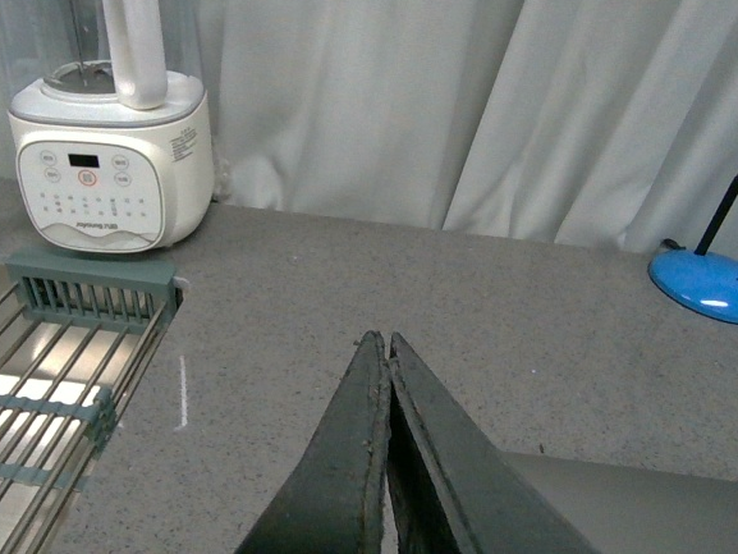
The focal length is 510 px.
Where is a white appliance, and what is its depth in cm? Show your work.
Pixel: (117, 173)
Edges: (10, 111), (201, 84)
Size in the image = sqrt((201 - 10)^2 + (111 - 84)^2) = 193 px
Physical size ≈ 20.6 cm
Depth = focal length * physical size / size in the image = 510 * 20.6 / 193 = 54.4 cm
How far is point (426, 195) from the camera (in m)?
0.698
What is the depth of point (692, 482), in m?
0.411
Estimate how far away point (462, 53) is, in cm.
58.9
